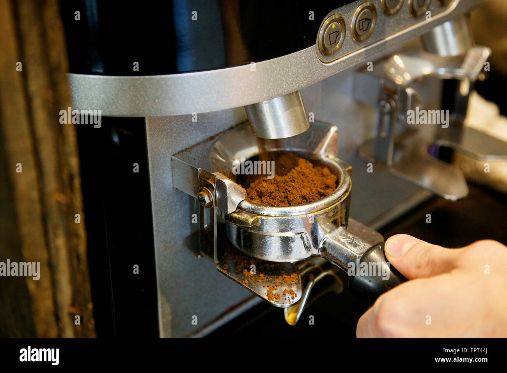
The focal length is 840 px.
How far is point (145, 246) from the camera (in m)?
0.512
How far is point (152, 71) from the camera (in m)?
0.423
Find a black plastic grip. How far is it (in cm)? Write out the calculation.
Location: (376, 281)
Edges: (360, 297), (385, 242)
Apparent span = sqrt((385 - 360)**2 + (297 - 242)**2) = 60 px
Actual span ~ 3.3 cm
Depth = focal length * actual span / apparent span = 840 * 3.3 / 60 = 46.2 cm
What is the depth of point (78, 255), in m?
0.446
